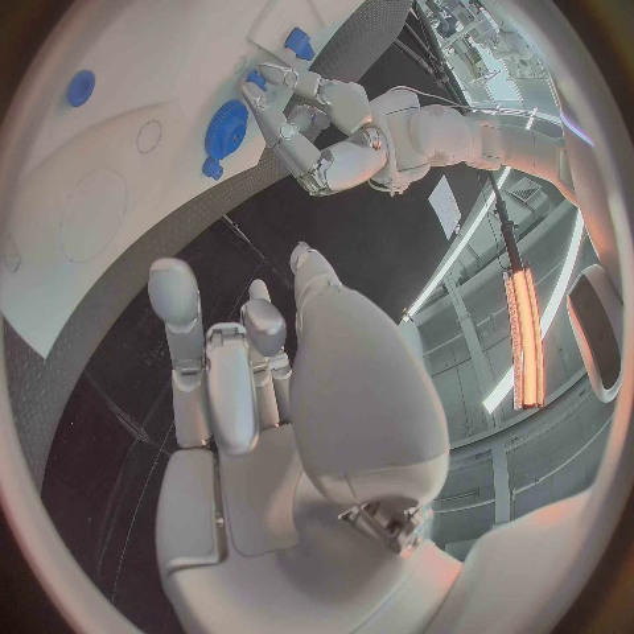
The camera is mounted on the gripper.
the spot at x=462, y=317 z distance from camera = 181.0 cm.
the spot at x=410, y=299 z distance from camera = 107.7 cm.
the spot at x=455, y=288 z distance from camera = 203.8 cm.
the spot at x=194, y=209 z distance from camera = 20.7 cm.
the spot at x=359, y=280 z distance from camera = 101.6 cm.
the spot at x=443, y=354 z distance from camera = 234.9 cm.
